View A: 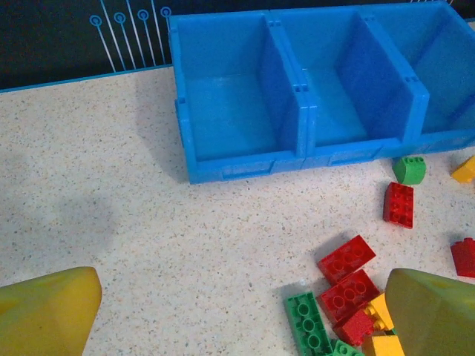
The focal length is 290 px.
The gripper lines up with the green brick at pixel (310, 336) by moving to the right.
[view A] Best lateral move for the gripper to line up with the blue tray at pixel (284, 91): right.
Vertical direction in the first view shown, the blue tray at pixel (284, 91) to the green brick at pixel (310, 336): down.
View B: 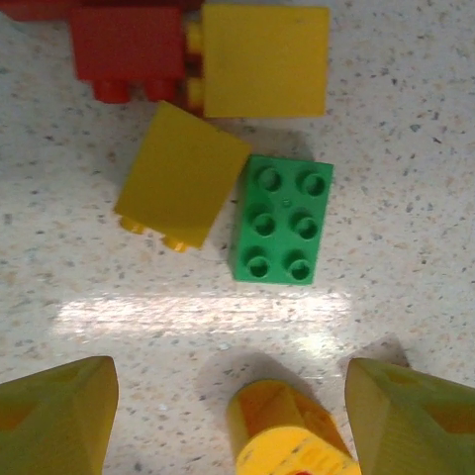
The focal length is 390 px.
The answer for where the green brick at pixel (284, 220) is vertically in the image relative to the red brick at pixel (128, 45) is down.
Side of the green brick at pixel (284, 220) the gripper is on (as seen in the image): left
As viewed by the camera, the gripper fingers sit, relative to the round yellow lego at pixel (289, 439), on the left.
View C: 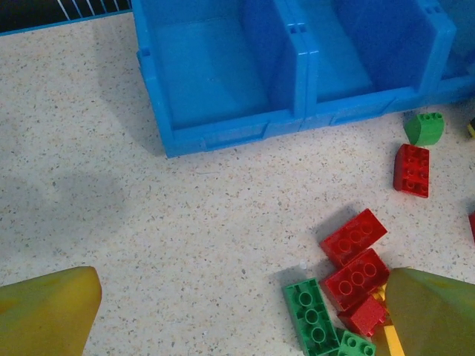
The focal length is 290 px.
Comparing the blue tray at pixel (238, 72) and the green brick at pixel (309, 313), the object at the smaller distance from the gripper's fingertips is the green brick.
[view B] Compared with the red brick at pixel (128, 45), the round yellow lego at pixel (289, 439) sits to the right in the photo.
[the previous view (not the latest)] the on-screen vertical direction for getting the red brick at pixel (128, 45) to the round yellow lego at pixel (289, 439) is down
